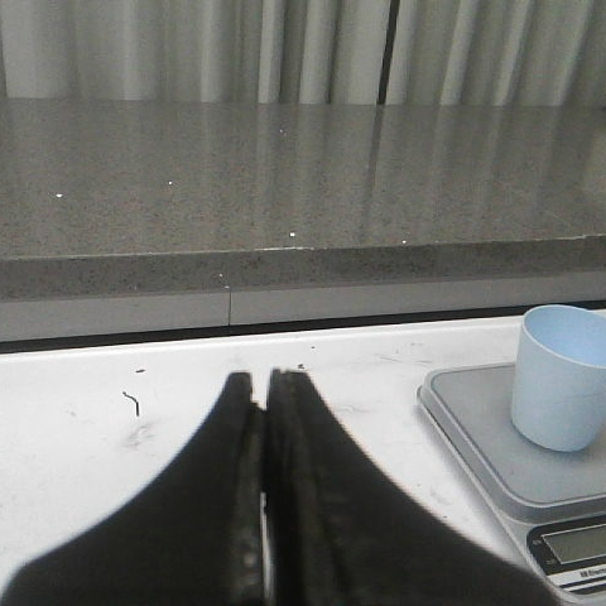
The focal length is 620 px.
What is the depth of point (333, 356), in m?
0.598
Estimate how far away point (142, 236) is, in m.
0.591
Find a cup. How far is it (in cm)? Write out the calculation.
Position in the image: (571, 398)
Opposite edges: (531, 439), (594, 314)
Span in pixels = √((594 − 531)² + (439 − 314)²) = 140 px
Actual span ≈ 10.0 cm
Depth = focal length × actual span ÷ span in pixels = 620 × 10.0 ÷ 140 = 44.3 cm
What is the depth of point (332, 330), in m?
0.642
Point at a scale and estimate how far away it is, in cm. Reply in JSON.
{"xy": [586, 514], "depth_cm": 41.0}
